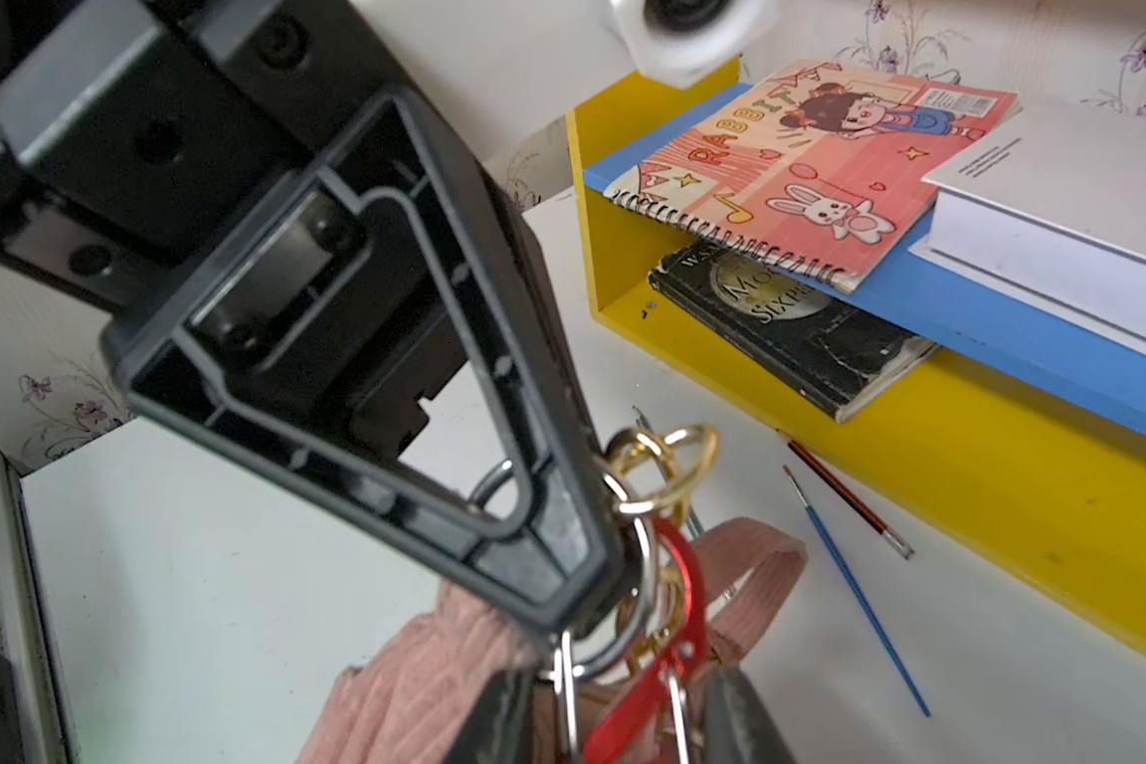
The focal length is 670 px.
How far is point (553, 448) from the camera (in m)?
0.10
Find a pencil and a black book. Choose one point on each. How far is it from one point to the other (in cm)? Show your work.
Pencil: at (794, 446), depth ≈ 47.9 cm
Black book: at (828, 346), depth ≈ 51.2 cm
Offset in the image plane ≈ 7.4 cm
Depth offset = 51.2 - 47.9 = 3.3 cm
Distance = √(offset in the image plane² + depth offset²) = √(7.4² + 3.3²) = 8.1 cm
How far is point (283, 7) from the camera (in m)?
0.09
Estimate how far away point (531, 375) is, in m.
0.10
